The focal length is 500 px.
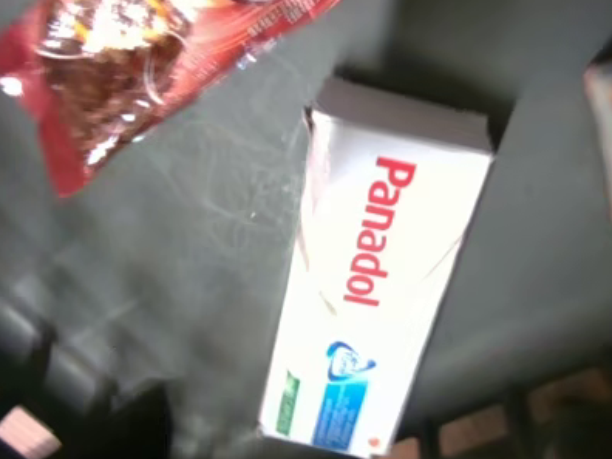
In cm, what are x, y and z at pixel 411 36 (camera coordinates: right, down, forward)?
(3.0, -5.5, 14.0)

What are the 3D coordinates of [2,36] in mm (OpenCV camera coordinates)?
(-86, -55, 151)

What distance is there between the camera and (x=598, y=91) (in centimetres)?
12.7

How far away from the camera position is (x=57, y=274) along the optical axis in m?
0.209

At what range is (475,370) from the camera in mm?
184

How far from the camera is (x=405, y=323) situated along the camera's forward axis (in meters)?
0.155

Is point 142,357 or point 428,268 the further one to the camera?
point 142,357

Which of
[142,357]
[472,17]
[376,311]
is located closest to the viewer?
[472,17]

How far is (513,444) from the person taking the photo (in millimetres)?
161

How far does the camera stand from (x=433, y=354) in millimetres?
187

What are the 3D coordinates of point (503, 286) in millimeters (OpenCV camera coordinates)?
(69, 20, 169)

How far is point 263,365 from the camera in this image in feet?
0.699

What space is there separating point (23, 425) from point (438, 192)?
0.197 m

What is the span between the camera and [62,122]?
0.149 meters

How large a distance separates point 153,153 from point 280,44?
58 millimetres

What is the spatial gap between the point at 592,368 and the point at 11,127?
0.700 ft

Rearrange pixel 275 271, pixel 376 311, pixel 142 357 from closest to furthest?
pixel 376 311 < pixel 275 271 < pixel 142 357

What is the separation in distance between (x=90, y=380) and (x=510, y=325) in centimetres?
18.3

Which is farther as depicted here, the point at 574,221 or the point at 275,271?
the point at 275,271

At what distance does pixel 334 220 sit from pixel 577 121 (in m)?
0.078

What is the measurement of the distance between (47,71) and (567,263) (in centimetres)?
16.9

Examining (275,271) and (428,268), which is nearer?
(428,268)

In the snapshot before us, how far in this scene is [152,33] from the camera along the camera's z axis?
0.134 metres
